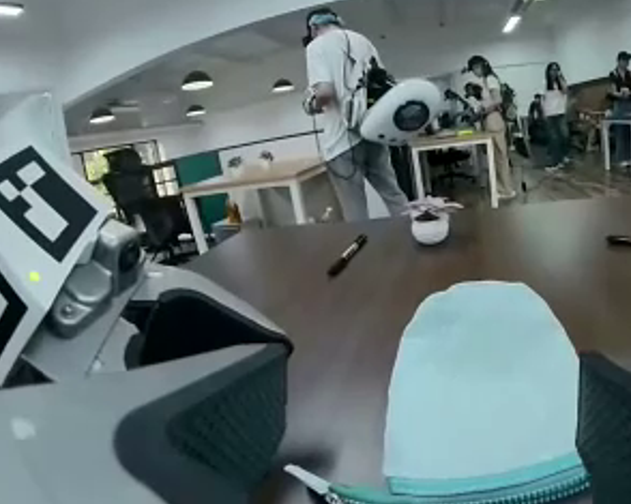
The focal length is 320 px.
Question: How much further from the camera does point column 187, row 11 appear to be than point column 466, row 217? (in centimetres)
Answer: 225

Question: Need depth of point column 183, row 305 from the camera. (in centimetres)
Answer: 22

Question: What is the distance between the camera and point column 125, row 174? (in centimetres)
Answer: 250

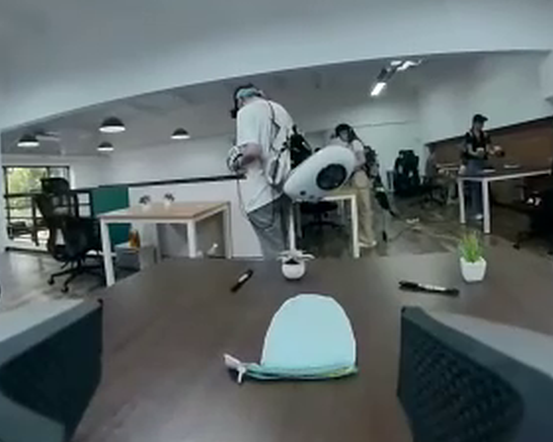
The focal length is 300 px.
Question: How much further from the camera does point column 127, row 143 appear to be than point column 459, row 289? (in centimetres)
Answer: 427

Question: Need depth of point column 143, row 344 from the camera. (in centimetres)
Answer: 53

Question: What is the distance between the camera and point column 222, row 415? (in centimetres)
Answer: 36

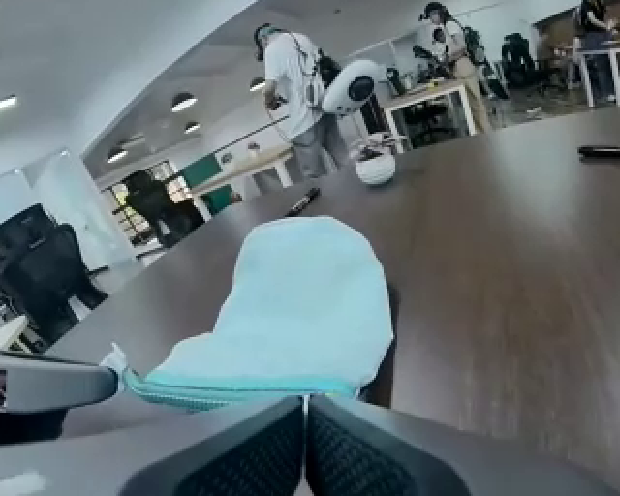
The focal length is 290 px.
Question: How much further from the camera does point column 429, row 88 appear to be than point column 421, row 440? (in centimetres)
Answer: 237

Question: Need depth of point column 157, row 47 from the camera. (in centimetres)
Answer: 268

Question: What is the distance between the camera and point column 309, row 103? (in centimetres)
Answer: 181

